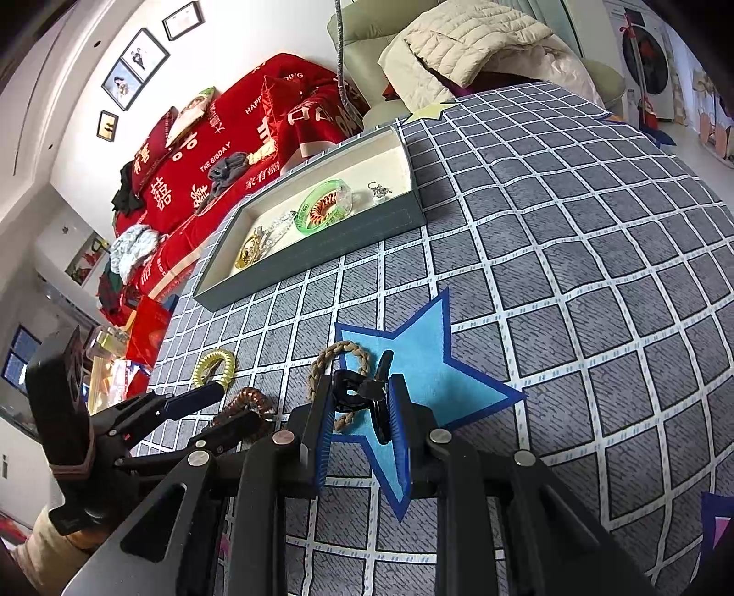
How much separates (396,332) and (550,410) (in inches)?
4.21

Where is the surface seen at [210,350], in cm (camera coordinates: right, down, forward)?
(-17.0, 4.2, 29.0)

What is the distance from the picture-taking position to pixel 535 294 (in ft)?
0.48

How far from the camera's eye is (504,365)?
0.443 ft

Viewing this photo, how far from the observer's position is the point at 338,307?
0.22 meters

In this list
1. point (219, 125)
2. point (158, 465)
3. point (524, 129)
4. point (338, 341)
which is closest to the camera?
point (158, 465)

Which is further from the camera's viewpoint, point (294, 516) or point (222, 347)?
point (222, 347)

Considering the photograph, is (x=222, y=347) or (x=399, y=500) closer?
(x=399, y=500)

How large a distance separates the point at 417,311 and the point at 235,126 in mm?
1800

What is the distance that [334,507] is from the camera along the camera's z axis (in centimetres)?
13.4

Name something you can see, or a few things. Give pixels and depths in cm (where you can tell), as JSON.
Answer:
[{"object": "copper tie", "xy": [250, 399]}, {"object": "red-covered sofa", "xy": [220, 151], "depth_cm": 142.9}, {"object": "table", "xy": [573, 274], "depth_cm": 13.6}, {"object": "quilted jacket", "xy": [467, 41]}]

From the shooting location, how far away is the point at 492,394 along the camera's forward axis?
130mm

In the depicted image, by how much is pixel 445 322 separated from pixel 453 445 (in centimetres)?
10.6

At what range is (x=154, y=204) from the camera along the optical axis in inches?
67.58

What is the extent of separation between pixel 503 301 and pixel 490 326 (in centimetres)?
1.9

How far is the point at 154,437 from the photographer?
0.851 ft

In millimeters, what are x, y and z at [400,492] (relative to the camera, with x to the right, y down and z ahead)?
(21, 92, 123)

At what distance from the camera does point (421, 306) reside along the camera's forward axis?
18.4 cm
